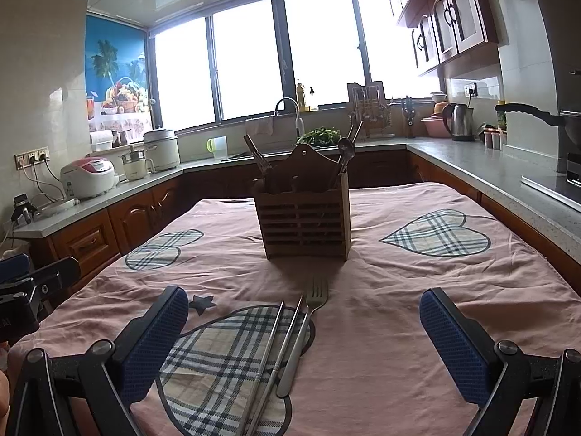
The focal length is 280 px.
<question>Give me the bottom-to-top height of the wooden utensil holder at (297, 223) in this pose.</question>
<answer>4.1 inches.</answer>
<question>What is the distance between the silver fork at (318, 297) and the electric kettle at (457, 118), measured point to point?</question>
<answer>60.4 inches.</answer>
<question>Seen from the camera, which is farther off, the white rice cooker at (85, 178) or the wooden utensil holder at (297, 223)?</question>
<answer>The white rice cooker.</answer>
